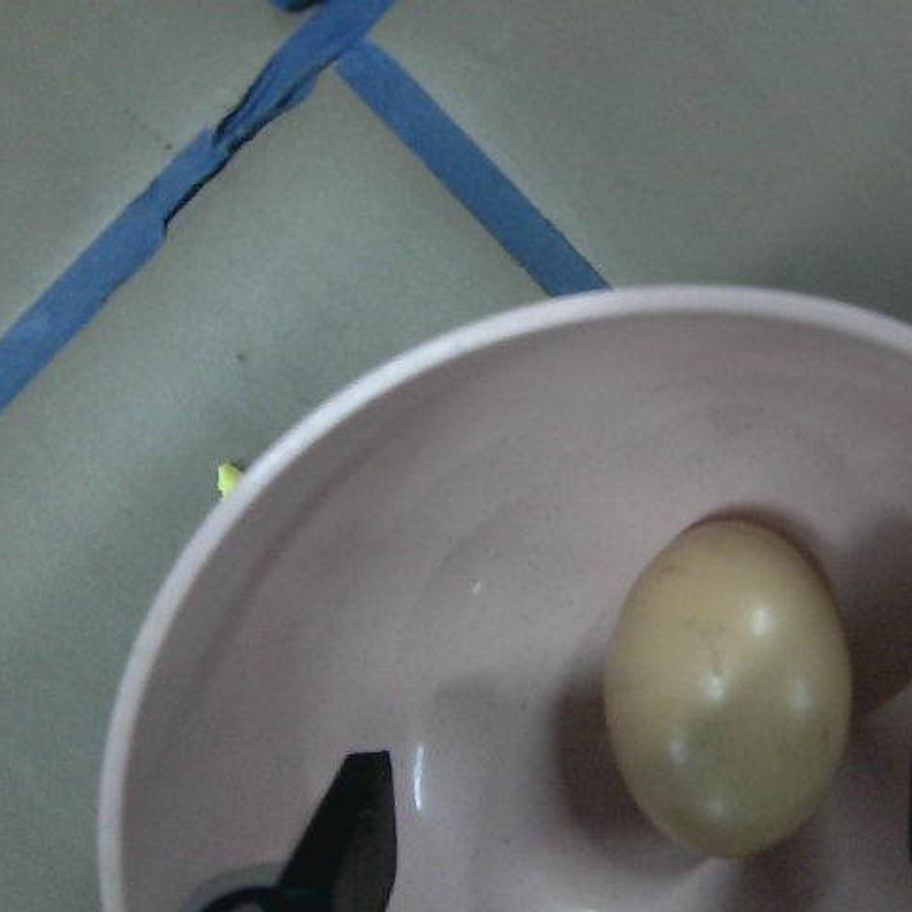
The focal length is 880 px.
> What's the distance from my viewpoint to the egg seen at (x=726, y=688), in centimetres?
About 14cm.
> Does the end effector need a leftward or rightward shift to align with the egg seen at (x=726, y=688)?
Right.
> Robot, how far up or down in your own frame do you need to shift to line up with the egg seen at (x=726, y=688), in centimetres?
Up: 2cm.
